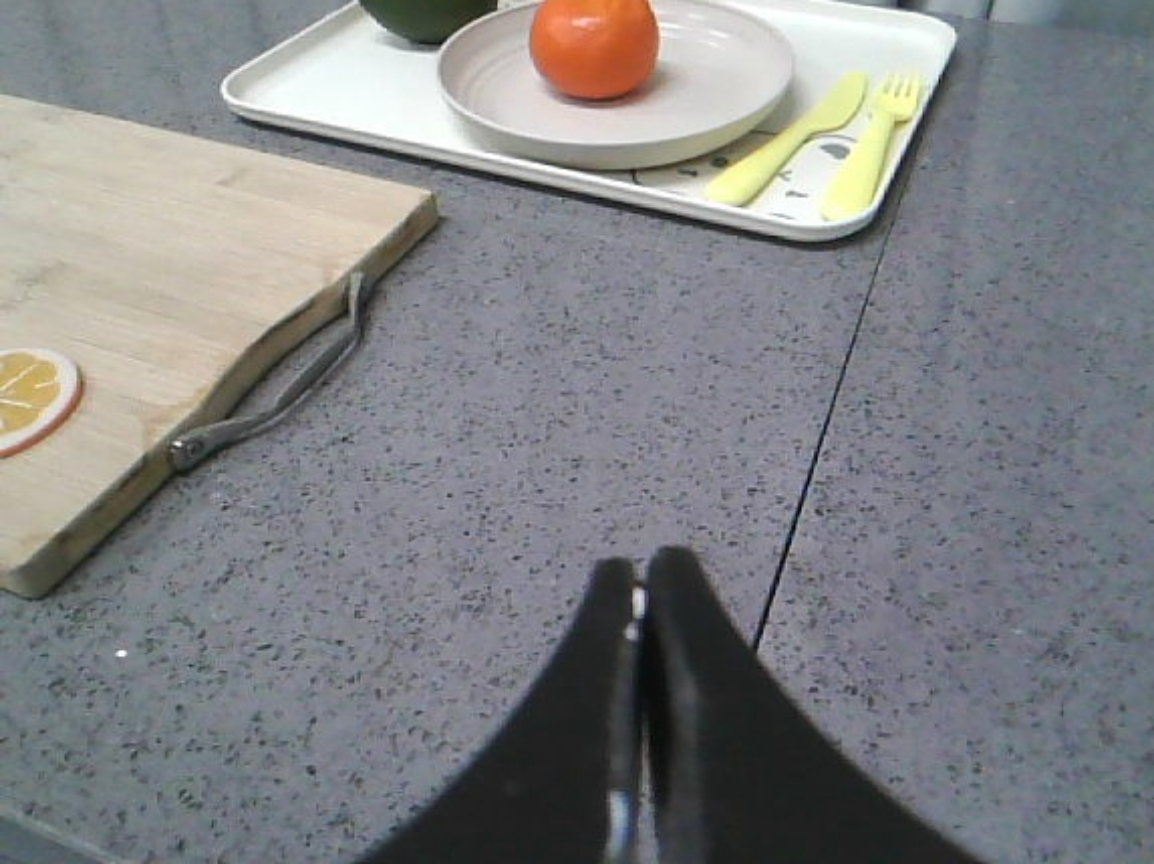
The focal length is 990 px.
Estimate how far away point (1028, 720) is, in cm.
28.1
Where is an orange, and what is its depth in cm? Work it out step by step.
Position in the image: (593, 39)
Edges: (530, 38), (659, 38)
Span in the image = 659 − 530 = 129 px
Real span ≈ 7.0 cm
Distance = focal length × real span / span in the image = 990 × 7.0 / 129 = 53.7 cm
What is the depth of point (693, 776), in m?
0.071
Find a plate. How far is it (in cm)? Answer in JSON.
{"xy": [722, 73], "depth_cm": 58.5}
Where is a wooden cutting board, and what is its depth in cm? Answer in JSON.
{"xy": [172, 260], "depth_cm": 43.0}
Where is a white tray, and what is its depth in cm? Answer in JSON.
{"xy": [343, 79], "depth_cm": 59.6}
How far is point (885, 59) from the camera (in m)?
0.604
